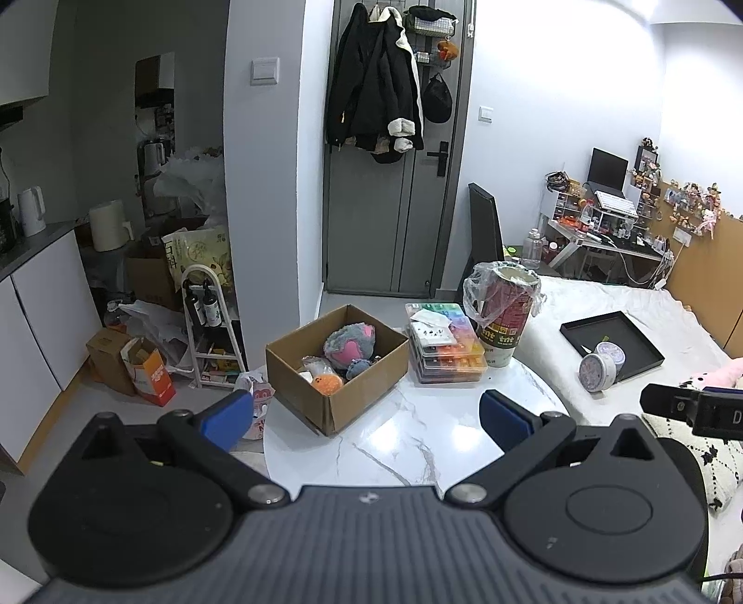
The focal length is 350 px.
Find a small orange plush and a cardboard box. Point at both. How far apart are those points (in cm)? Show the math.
Small orange plush: at (334, 382), depth ≈ 53.1 cm
Cardboard box: at (331, 414), depth ≈ 48.1 cm
Offset in the image plane ≈ 3.7 cm
Depth offset = 53.1 − 48.1 = 5.0 cm
Total distance = √(offset in the image plane² + depth offset²) = √(3.7² + 5.0²) = 6.2 cm
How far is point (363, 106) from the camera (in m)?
1.464
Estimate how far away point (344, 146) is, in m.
1.782
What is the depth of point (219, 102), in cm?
147.1
